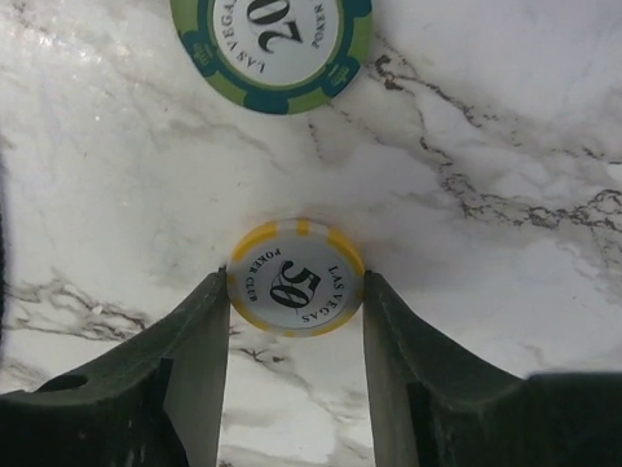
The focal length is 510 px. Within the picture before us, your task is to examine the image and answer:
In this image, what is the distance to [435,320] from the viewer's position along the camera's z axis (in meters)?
0.160

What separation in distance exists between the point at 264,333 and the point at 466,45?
104 mm

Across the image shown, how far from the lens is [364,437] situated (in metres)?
0.195

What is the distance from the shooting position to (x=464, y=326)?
161mm

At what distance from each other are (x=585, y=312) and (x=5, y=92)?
0.174m

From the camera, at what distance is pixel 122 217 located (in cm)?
14.2

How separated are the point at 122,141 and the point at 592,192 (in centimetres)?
12.4

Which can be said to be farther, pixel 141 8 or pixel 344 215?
pixel 344 215

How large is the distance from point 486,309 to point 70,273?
12.8 cm

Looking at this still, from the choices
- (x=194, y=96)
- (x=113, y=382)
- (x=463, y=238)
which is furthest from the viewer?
(x=463, y=238)

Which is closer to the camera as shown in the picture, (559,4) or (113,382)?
(113,382)

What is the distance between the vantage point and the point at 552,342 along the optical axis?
16.4cm

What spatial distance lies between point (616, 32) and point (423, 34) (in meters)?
0.043

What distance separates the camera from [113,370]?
0.081m

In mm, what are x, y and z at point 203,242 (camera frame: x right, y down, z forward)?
(-31, 2, 146)

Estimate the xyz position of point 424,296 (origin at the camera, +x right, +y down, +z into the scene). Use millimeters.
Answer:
(35, 19, 155)

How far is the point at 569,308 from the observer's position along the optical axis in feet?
0.510

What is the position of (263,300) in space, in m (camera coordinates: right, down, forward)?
(-0.014, 0.019, 0.147)

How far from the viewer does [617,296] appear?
152mm

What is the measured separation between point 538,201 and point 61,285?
14.2 cm

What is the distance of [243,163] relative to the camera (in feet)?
0.433

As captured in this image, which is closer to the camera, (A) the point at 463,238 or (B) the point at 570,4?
(B) the point at 570,4

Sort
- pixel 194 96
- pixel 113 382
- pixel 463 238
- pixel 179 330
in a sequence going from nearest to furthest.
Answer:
pixel 113 382
pixel 179 330
pixel 194 96
pixel 463 238
